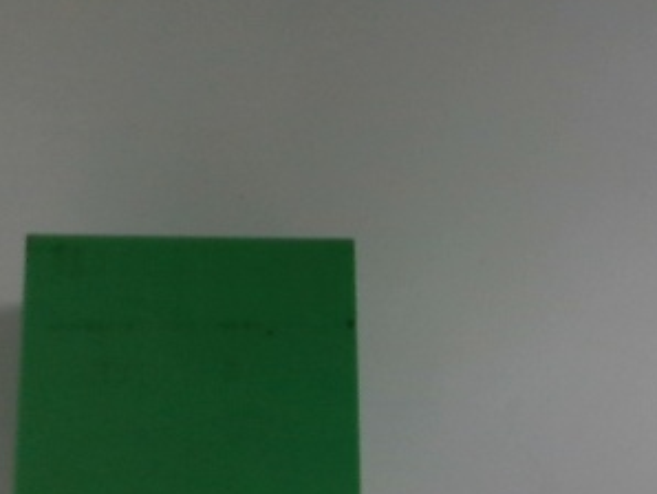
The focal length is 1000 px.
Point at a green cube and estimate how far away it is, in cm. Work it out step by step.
Location: (188, 473)
Endpoints: (18, 407), (356, 407)
Size in pixels = 356 - 18 = 338 px
Physical size ≈ 5.0 cm
Depth = focal length × physical size / size in pixels = 1000 × 5.0 / 338 = 14.8 cm
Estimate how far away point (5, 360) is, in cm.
20.1
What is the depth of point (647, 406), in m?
0.210
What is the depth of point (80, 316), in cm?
15.1
